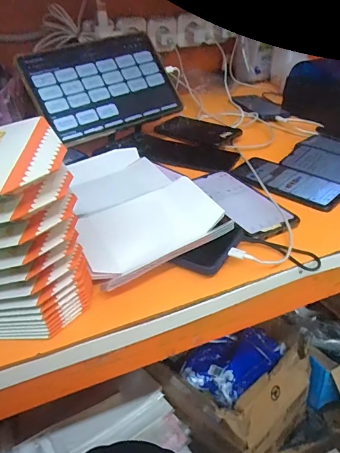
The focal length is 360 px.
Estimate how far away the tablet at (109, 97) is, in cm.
63.9
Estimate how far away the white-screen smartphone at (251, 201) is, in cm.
51.6
